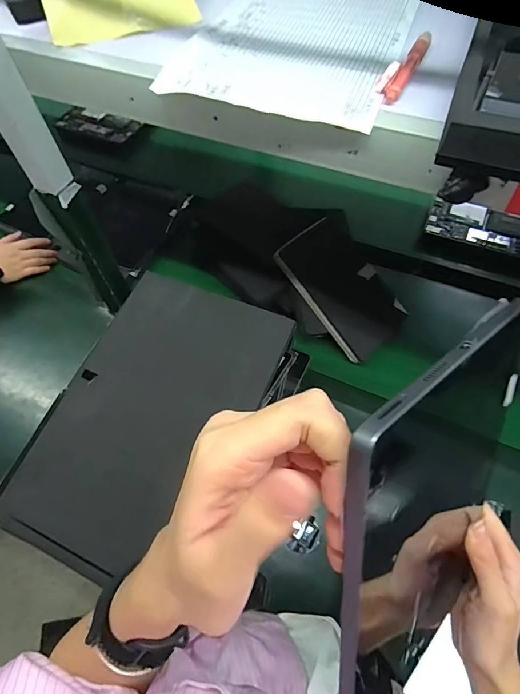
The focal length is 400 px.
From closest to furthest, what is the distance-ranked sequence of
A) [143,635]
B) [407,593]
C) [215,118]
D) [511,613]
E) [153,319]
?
1. [143,635]
2. [511,613]
3. [407,593]
4. [215,118]
5. [153,319]

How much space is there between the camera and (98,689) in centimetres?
24.8

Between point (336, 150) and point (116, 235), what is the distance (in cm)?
67.9

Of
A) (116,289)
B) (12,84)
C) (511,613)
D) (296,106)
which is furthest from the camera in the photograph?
(116,289)

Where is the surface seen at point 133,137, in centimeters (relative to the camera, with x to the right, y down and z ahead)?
(-37.7, -62.3, 117.7)

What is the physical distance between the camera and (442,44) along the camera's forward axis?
1.346 ft

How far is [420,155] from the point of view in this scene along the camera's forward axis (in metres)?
0.333

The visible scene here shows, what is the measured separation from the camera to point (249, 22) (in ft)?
1.491

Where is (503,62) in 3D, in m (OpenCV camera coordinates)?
(0.211, -0.246, 0.342)

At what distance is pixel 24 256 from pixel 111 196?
10.78 inches

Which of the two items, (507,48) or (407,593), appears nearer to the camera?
(407,593)

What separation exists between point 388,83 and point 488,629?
17.01 inches

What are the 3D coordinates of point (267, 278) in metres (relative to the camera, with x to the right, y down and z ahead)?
(0.015, -0.136, 0.788)

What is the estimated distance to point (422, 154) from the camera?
33.2 cm

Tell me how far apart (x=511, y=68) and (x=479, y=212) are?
0.659 meters

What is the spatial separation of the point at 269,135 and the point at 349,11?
0.746 feet

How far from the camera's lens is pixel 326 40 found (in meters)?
0.428

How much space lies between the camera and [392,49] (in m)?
0.410

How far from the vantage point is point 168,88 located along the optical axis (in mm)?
367

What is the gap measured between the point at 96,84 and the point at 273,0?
250 mm

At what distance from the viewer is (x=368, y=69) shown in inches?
15.15

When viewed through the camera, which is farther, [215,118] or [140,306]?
[140,306]
